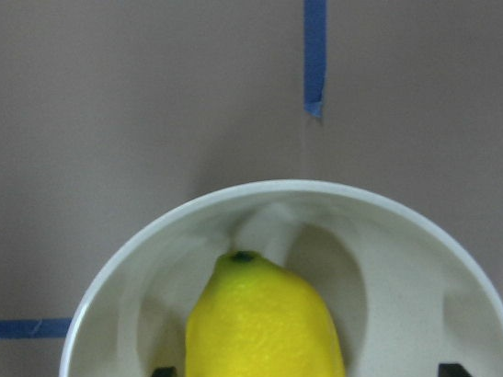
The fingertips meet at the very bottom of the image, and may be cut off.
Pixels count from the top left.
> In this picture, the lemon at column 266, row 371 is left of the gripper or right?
Left.
